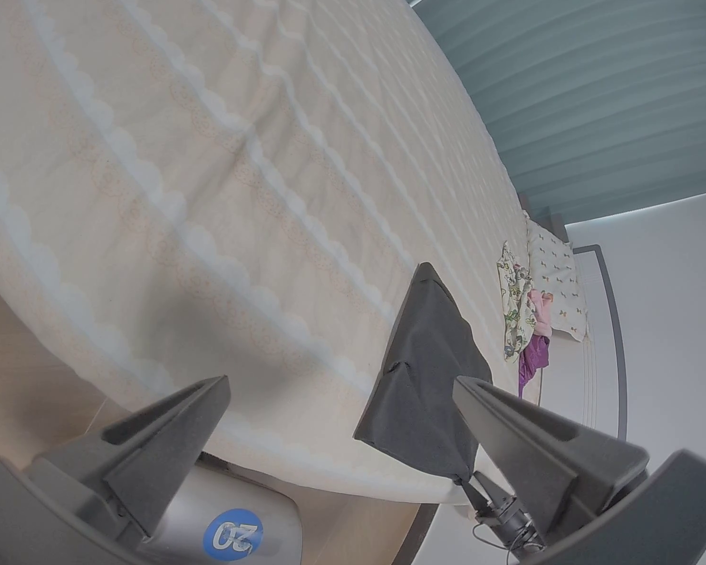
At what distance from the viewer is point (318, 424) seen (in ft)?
0.577

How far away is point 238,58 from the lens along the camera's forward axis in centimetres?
15.0

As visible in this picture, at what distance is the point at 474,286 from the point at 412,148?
0.279 metres

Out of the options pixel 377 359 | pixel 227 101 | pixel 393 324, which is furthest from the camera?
pixel 393 324

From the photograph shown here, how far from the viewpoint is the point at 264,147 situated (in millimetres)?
167

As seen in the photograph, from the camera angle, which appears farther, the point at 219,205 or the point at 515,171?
the point at 515,171

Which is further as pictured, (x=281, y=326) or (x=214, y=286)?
(x=281, y=326)

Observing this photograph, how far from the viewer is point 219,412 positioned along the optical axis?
8.6cm

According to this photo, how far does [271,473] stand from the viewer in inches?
6.06

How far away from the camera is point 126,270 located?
10.0 centimetres

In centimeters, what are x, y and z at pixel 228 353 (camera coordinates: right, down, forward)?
(-7.5, 4.4, 13.7)

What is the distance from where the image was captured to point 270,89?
0.171m

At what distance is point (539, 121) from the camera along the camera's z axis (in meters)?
1.093

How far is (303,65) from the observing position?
0.202 meters

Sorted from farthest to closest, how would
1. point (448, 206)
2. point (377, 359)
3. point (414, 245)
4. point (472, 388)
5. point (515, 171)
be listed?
point (515, 171), point (448, 206), point (414, 245), point (377, 359), point (472, 388)

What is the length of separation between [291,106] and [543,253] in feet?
4.837

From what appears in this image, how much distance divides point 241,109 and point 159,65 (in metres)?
0.074

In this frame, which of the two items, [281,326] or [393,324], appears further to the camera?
[393,324]

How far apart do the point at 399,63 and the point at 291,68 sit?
351 millimetres

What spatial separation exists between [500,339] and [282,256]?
0.597 metres

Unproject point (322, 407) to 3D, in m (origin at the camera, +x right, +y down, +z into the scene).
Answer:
(-0.023, 0.097, 0.180)

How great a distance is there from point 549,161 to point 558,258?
0.651 metres

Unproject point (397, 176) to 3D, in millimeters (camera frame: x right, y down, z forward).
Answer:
(59, -138, 302)
